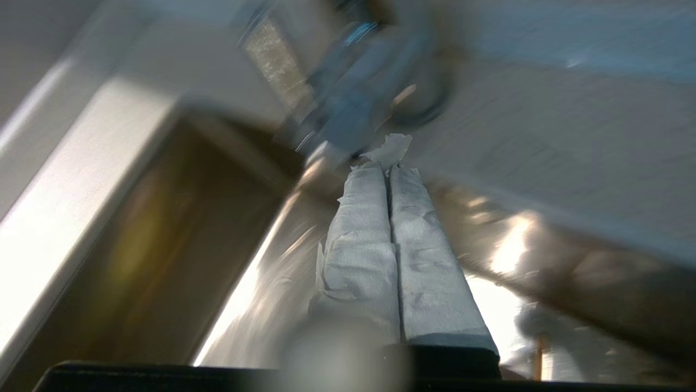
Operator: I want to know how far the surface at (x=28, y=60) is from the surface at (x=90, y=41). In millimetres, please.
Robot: They're about 70 millimetres apart.
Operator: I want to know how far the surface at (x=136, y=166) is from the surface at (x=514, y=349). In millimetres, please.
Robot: They're about 426 millimetres apart.
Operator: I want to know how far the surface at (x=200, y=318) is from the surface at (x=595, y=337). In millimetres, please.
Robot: They're about 471 millimetres apart.
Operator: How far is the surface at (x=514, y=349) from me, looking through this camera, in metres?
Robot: Looks like 0.341 metres.
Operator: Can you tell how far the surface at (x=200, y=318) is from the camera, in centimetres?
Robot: Estimated at 49.6 centimetres.
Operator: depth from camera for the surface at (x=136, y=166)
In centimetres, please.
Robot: Estimated at 36.8 centimetres.
